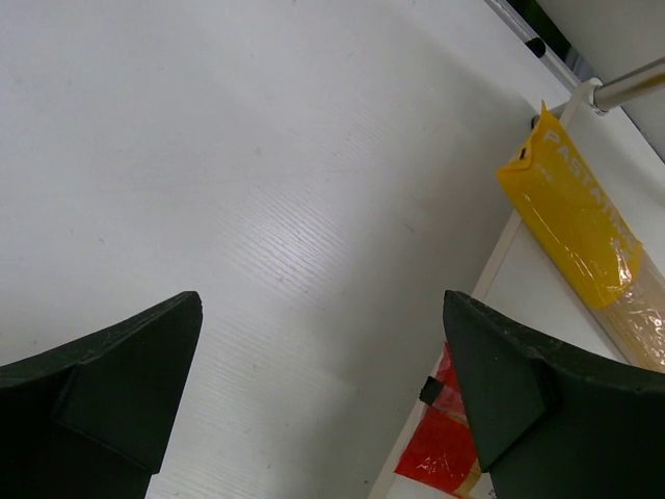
(1) how far away is the point at (413, 255) from the camera in this shot
A rough figure will do. Write numbers in words.
Solution: Three hundred sixty-five millimetres.
(2) how far away is the point at (75, 333) from the camera in this shot
A rough figure will do. Write numbers in words.
Solution: Two hundred fifty millimetres.
(3) how far away is the point at (300, 411) from the camera in this shot
A rough figure will do. Write numbers in words.
Solution: Three hundred eight millimetres.
(4) how far away is the point at (310, 115) from the camera in this shot
A rough figure will do. Write numbers in words.
Solution: Three hundred thirty-three millimetres.
(5) how far away is the point at (356, 480) from the camera in this shot
A rough figure will do. Write numbers in words.
Solution: Three hundred twenty-three millimetres.
(6) how far away is the point at (82, 229) from the camera in this shot
A rough figure will do. Write numbers in words.
Solution: Two hundred fifty-seven millimetres.
